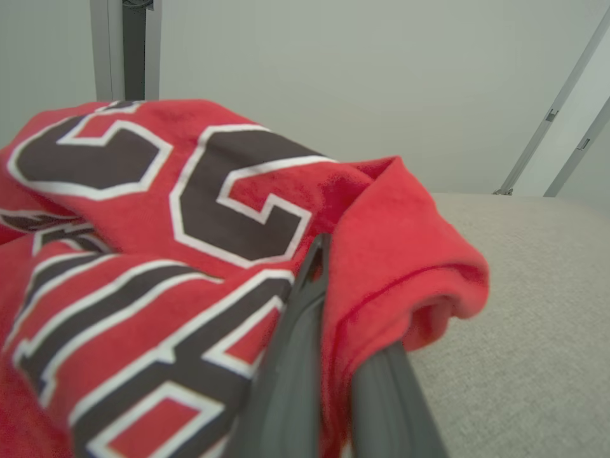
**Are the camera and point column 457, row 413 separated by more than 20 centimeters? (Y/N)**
N

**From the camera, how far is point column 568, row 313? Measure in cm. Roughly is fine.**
23

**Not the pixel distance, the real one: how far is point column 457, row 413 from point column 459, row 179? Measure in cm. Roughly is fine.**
83

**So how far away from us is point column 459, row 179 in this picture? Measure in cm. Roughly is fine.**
85

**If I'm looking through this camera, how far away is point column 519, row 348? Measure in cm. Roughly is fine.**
19

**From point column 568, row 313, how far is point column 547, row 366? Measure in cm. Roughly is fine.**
8

